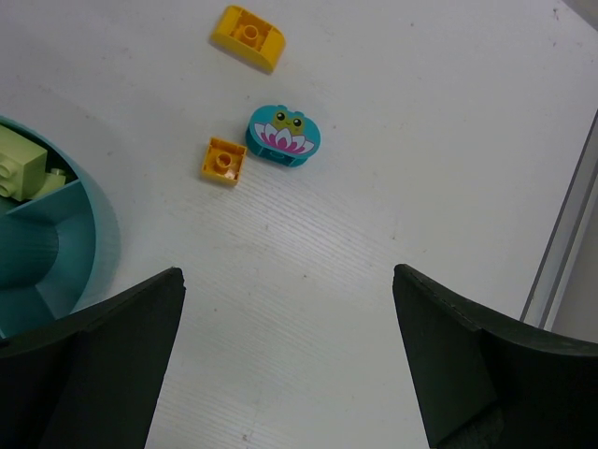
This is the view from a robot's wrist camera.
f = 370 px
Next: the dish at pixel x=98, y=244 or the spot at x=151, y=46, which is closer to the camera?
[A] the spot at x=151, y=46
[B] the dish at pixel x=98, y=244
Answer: B
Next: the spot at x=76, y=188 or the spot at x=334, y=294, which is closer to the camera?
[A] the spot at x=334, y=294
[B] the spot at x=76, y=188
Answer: B
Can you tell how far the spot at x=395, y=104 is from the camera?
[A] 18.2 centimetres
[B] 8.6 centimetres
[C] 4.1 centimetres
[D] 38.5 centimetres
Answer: D
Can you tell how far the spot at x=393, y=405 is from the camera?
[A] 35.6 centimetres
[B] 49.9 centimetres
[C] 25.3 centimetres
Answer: A
